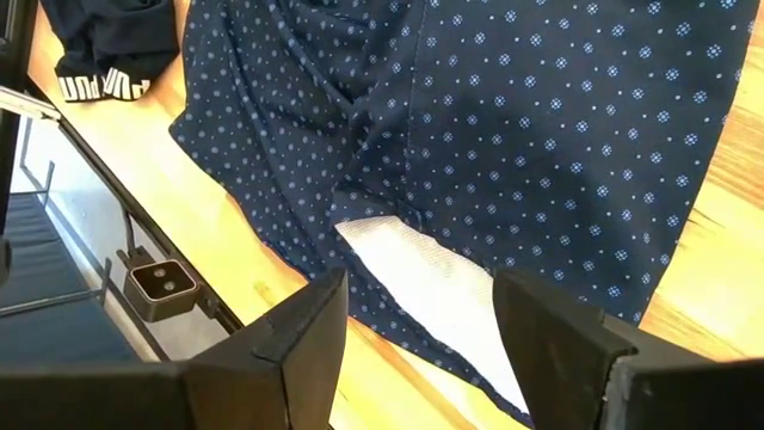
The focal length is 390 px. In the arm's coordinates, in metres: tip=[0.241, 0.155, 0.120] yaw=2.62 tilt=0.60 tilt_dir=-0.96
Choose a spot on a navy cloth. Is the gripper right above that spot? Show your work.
Navy cloth: at (507, 121)
Going straight down, the gripper lands at: (523, 229)
Offset right in the image ≈ -0.006 m
Offset up in the image ≈ 0.055 m
Image right, in the arm's axes = (cos(yaw), sin(yaw)) = (cos(2.62), sin(2.62)) = (-0.867, 0.498)
Image up, in the arm's axes = (-sin(yaw), cos(yaw)) = (-0.498, -0.867)
Move = offset right × image right + offset up × image up = -0.006 × (-0.867, 0.498) + 0.055 × (-0.498, -0.867) = (-0.022, -0.051) m
Target = tip + move = (0.241, 0.155) + (-0.022, -0.051) = (0.219, 0.104) m
Distance to move = √((-0.022)² + (-0.051)²) = 0.056 m
Lined up (within 0.02 m)? 0.056 ≥ 0.02, so no
